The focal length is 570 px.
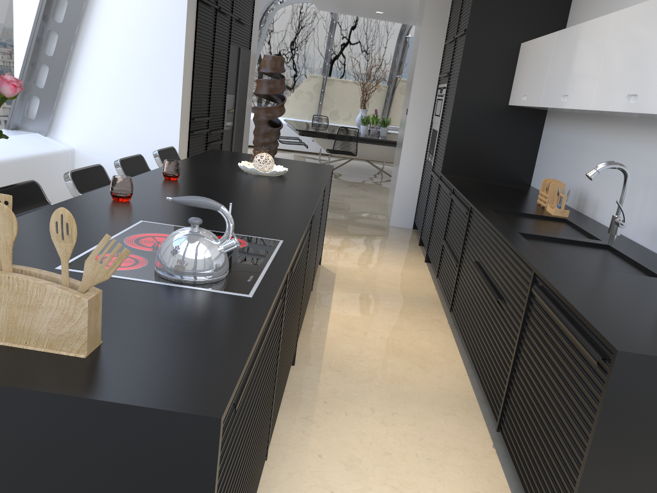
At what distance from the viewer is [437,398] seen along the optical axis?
292 cm

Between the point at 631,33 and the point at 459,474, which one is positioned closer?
the point at 459,474

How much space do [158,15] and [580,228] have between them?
12.6ft

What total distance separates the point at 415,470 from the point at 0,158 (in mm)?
3758

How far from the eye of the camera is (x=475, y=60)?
4.90m

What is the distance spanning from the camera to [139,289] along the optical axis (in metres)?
1.53

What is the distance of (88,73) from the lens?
508cm

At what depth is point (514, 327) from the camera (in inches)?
98.0

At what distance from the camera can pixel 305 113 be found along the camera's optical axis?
1319cm

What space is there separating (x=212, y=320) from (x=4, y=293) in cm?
46

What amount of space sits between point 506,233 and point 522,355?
2.46 feet

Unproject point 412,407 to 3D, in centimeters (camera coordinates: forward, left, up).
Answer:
(279, -41, -79)

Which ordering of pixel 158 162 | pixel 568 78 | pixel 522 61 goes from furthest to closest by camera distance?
pixel 522 61 > pixel 158 162 > pixel 568 78

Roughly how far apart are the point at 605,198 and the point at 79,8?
4.43 meters

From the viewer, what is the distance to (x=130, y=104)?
16.8 feet

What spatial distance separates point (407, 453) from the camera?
2.42 meters

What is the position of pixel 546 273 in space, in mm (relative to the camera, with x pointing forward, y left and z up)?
(2239, -857, -107)

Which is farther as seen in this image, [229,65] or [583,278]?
[229,65]

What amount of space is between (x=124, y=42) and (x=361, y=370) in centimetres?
367

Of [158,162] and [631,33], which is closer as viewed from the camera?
[631,33]

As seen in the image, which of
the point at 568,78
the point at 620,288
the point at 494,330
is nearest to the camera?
the point at 620,288

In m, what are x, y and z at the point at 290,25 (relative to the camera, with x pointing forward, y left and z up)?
(12.16, 0.82, 4.71)

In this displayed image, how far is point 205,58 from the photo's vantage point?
18.2 ft
